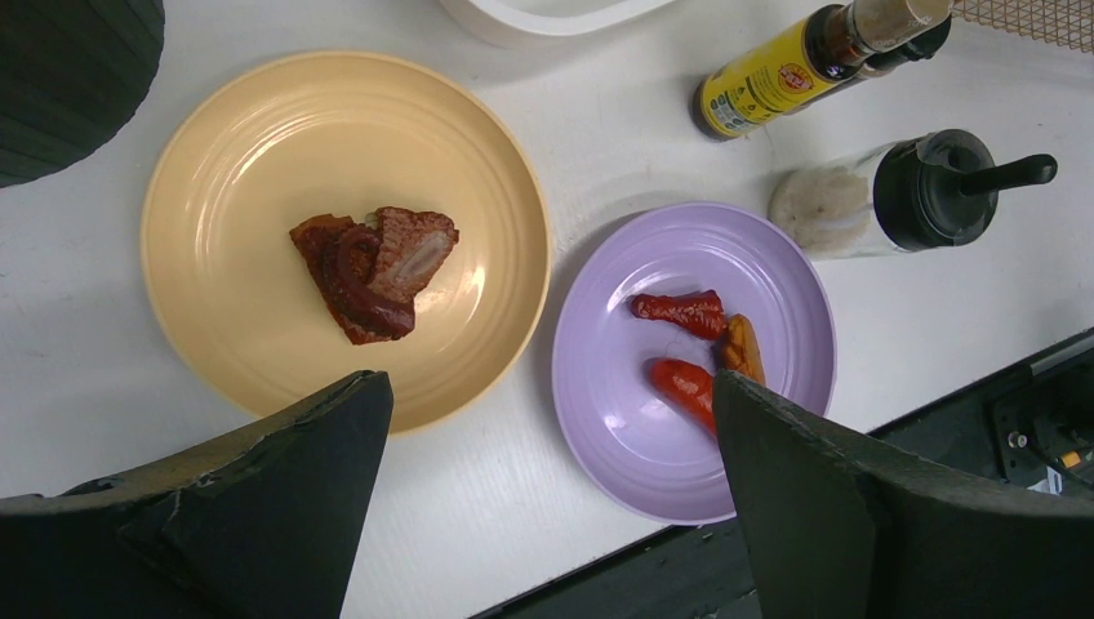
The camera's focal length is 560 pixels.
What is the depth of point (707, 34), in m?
0.368
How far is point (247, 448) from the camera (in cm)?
9.0
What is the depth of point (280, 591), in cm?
9.1
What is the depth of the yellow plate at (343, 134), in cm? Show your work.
Real span ≈ 19.8 cm
Opposite edges: (143, 213), (549, 263)
Span in pixels = √((549 − 143)² + (263 − 213)²) = 409 px
Depth = focal length × real span ÷ span in pixels = 560 × 19.8 ÷ 409 = 27.1 cm
